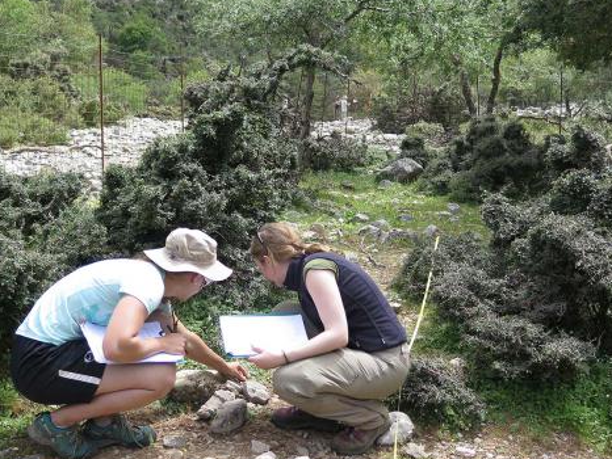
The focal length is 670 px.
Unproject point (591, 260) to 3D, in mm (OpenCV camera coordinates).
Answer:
(2008, 217, 4603)

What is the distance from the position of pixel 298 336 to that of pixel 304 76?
8017 mm

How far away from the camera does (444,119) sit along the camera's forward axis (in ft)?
77.4

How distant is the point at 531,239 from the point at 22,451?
3.74 m

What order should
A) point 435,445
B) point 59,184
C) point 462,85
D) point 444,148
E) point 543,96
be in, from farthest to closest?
point 543,96 > point 462,85 > point 444,148 > point 59,184 > point 435,445

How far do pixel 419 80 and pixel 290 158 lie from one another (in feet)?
57.3

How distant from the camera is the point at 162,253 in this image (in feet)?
11.2

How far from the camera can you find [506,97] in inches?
1275

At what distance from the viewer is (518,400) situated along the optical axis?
4397 mm

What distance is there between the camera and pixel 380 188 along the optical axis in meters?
12.8

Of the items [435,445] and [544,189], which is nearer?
[435,445]

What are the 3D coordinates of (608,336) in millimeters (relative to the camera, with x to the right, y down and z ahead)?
(2300, 813, 4970)

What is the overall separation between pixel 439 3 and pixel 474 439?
9777 mm

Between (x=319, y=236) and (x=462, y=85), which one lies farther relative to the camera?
(x=462, y=85)

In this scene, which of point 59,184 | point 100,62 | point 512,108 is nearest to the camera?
point 59,184

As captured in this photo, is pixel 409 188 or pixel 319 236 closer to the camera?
pixel 319 236

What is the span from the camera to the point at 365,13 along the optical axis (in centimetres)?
1262

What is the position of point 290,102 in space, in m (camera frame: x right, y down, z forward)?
(-0.27, -2.35, 12.35)

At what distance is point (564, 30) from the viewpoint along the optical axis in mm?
11504

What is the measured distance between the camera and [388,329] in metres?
3.63

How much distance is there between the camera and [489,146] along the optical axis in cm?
1212

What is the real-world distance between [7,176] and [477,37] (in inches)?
399

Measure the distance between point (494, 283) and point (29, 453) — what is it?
3.72m
